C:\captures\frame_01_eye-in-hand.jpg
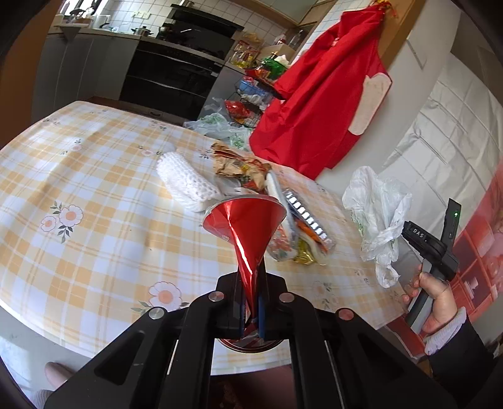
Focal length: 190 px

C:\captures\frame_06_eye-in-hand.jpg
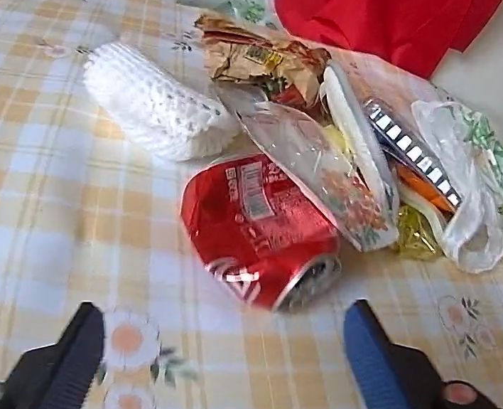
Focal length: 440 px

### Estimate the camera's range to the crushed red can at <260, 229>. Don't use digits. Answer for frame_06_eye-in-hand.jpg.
Twenty-seven centimetres

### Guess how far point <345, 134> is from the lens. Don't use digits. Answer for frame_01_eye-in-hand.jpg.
Sixty centimetres

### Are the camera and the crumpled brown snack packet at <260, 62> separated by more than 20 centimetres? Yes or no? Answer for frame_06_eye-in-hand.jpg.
Yes

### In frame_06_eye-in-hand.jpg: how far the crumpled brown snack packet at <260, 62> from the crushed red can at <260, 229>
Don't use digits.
Nineteen centimetres

